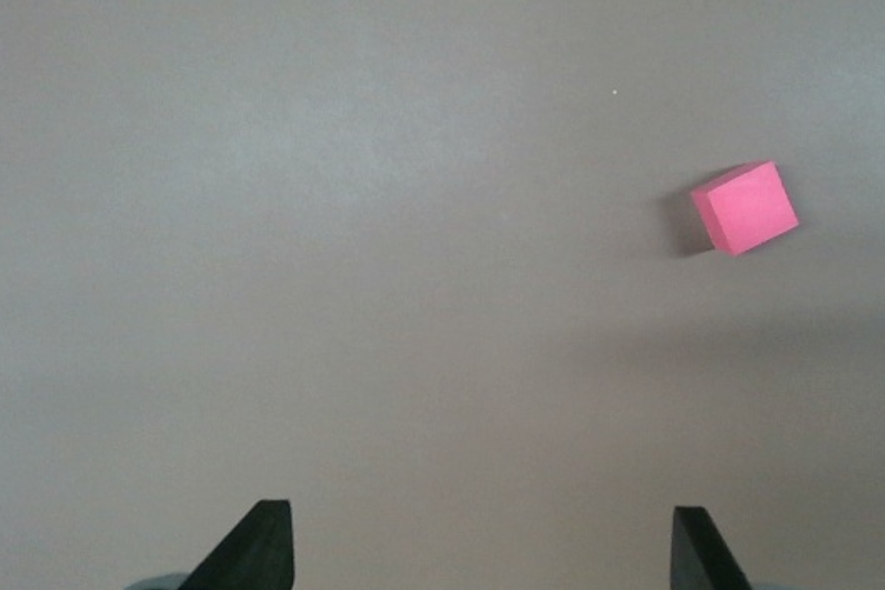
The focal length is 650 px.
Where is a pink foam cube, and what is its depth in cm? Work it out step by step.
Position in the image: (745, 209)
Edge pixels: (706, 225), (784, 190)
Apparent size = √((784 − 706)² + (225 − 190)²) = 85 px
Real size ≈ 6.8 cm
Depth = focal length × real size ÷ apparent size = 650 × 6.8 ÷ 85 = 52.0 cm
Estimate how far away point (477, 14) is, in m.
0.569
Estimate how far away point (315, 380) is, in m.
0.637
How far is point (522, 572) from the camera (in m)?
0.666
